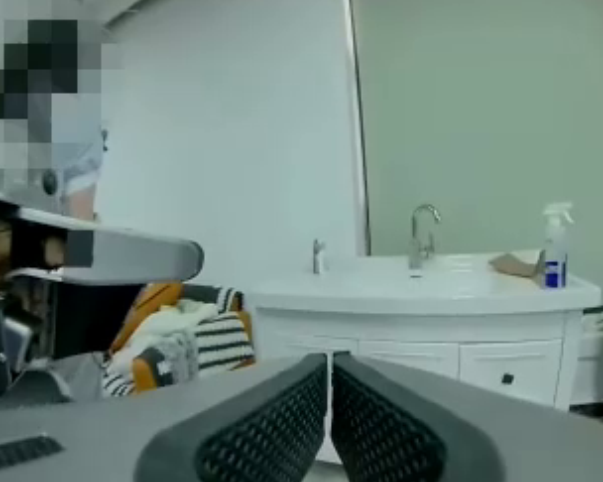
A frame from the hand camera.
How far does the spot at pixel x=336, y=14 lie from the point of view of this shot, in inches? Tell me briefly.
Seen from the camera, the spot at pixel x=336, y=14 lies at a depth of 48.6 inches.

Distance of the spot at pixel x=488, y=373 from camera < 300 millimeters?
No

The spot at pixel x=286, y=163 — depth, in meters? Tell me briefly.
Measured from the camera, the spot at pixel x=286, y=163 is 1.414 meters away.

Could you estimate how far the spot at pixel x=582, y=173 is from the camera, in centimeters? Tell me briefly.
The spot at pixel x=582, y=173 appears at a camera distance of 100.9 centimeters.

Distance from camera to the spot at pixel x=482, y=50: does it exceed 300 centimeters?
No

